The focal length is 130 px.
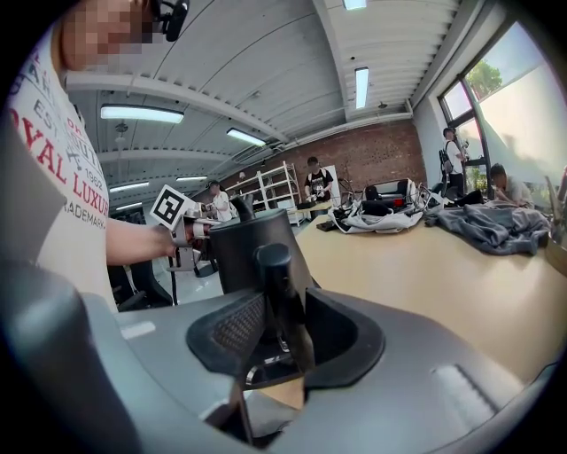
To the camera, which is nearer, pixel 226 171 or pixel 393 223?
pixel 393 223

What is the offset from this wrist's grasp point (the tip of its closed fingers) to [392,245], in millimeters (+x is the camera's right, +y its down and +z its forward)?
(318, 7, 220)

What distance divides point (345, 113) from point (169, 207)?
4095mm

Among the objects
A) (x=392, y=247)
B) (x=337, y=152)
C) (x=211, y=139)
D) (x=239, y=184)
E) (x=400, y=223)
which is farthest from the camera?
(x=239, y=184)

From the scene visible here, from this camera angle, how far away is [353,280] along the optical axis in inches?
9.87

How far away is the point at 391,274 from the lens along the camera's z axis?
0.226 meters

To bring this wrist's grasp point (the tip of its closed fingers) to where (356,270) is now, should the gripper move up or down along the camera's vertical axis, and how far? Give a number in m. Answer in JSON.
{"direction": "down", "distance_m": 0.053}

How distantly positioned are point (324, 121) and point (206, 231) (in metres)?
4.166

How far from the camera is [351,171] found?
11.049ft

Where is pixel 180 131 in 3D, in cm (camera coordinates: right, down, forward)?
(-217.4, -191.9, 199.7)

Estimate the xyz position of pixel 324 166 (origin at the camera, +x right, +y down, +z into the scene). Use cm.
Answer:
(113.3, -170.3, 363.8)

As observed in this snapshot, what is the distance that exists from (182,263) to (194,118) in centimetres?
301.4

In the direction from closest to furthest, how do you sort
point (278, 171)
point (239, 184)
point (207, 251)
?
point (207, 251), point (278, 171), point (239, 184)

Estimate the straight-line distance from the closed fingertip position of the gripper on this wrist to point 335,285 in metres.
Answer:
0.198

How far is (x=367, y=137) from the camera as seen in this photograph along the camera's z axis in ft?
9.552

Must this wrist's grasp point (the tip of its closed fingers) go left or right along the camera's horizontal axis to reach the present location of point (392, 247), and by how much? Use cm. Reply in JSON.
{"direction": "right", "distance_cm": 30.6}

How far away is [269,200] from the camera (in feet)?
14.079

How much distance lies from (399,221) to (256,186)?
4.477 metres

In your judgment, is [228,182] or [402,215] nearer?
[402,215]

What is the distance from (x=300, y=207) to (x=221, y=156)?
11.599 feet

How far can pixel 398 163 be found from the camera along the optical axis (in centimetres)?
274.5

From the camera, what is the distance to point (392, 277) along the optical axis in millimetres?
219

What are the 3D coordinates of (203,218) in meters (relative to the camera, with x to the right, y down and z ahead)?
(-0.158, -0.012, 0.233)

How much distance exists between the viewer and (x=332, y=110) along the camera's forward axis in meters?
2.435

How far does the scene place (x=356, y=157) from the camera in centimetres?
319.7

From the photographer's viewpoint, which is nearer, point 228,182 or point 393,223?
point 393,223

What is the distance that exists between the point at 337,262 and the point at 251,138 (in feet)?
10.751
